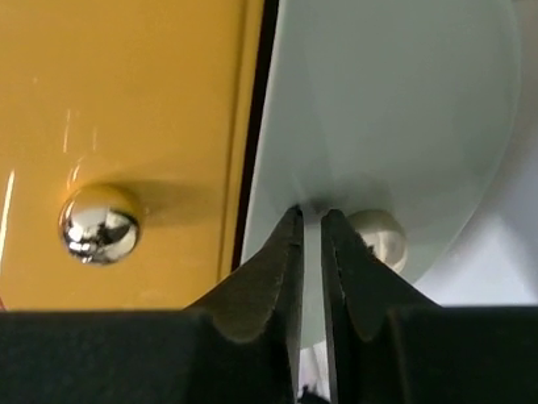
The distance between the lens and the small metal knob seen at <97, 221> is 6 inches.
